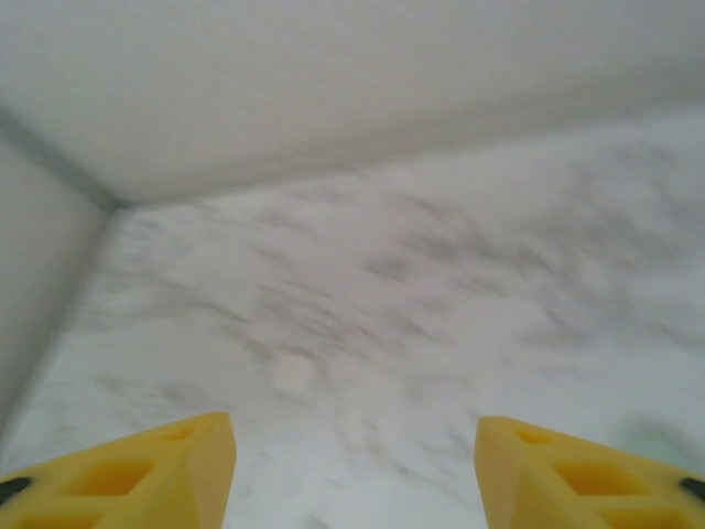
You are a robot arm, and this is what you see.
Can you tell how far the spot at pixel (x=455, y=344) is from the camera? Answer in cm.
43.0 centimetres
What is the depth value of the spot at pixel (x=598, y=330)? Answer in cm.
38.1 centimetres
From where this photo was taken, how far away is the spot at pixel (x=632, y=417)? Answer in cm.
33.8 centimetres
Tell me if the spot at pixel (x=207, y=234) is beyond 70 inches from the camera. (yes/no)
no
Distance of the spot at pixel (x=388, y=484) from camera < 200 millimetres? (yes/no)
no
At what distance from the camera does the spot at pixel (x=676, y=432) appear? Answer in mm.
322 millimetres
